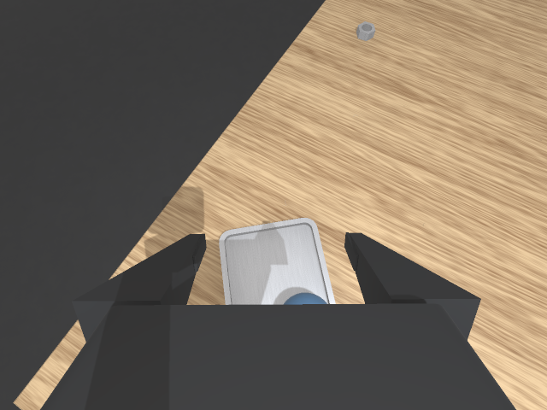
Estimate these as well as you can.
Q1. Estimate the camera's range to the nut at (365, 31). Measure in metres.
A1. 0.499 meters.

Q2. How far off is the tray at (273, 263) from whoever took this picture in metres?
A2. 0.365 meters.

Q3. Find the depth of the point at (107, 94). Measure in metres.
A3. 1.462 meters.

Q4. How far away from the viewer does the point at (369, 217) sit in metres?
A4. 0.389 meters.

